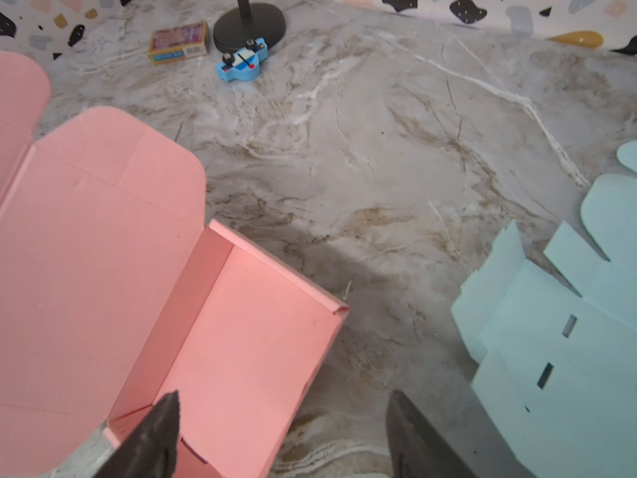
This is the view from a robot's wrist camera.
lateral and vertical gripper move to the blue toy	Left 53 millimetres and up 80 millimetres.
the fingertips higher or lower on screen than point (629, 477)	Higher.
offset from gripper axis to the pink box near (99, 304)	Left 111 millimetres and down 38 millimetres.
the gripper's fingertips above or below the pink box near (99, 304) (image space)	Below.
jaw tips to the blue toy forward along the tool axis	412 millimetres.
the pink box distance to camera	194 millimetres.
